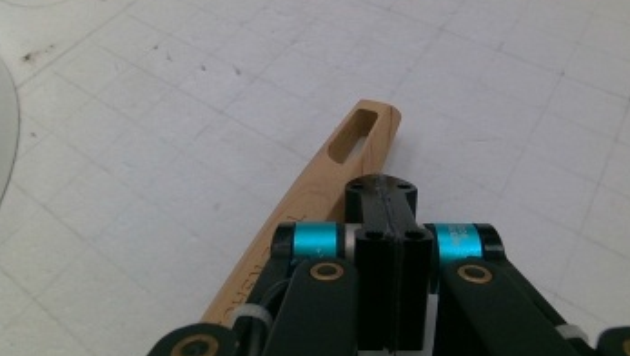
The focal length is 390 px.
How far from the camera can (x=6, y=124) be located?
5.49 inches

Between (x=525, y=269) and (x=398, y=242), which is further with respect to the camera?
(x=525, y=269)

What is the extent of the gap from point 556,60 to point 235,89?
120 mm

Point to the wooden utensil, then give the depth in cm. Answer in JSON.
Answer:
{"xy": [333, 178], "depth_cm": 9.5}

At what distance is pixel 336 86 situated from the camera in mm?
144

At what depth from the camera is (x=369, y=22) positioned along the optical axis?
0.532 feet

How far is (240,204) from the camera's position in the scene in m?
0.12

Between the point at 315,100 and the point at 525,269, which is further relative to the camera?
the point at 315,100

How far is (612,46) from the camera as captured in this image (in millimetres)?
143

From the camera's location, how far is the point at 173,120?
0.14 m

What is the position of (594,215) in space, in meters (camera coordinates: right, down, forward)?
(0.081, 0.011, 0.108)

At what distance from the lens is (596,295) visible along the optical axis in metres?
0.10

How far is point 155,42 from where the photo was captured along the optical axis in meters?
0.17

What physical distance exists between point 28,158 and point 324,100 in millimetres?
102

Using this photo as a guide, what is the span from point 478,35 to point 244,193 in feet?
0.36

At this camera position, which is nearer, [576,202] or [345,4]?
[576,202]

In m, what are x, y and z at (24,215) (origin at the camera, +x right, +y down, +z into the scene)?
(-0.089, 0.012, 0.125)

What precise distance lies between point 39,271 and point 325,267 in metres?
0.09
